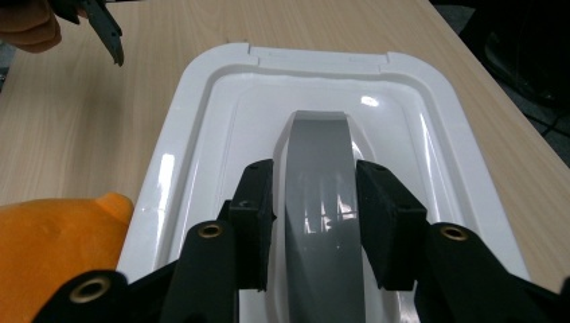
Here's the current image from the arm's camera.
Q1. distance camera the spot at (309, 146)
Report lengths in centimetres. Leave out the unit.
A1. 10.5

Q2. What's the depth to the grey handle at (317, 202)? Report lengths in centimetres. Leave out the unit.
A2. 8.9

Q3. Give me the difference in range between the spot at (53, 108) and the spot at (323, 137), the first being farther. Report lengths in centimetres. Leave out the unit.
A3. 21.4

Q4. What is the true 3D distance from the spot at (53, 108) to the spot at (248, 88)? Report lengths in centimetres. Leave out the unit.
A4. 27.0

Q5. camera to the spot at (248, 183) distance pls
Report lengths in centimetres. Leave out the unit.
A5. 8.4

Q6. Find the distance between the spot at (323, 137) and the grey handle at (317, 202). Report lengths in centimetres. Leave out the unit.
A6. 3.0

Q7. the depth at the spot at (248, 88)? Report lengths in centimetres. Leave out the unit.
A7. 19.2

